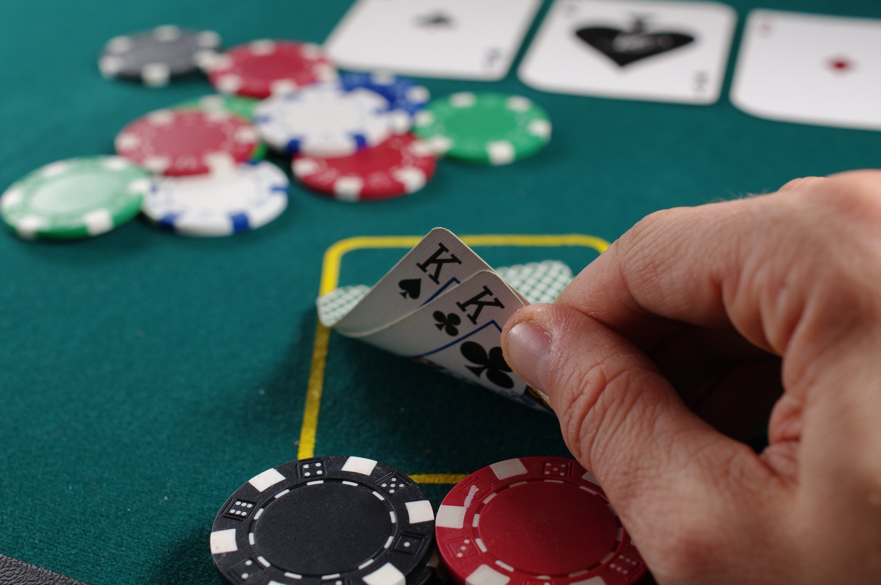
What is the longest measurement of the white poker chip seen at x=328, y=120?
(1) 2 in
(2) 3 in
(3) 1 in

1

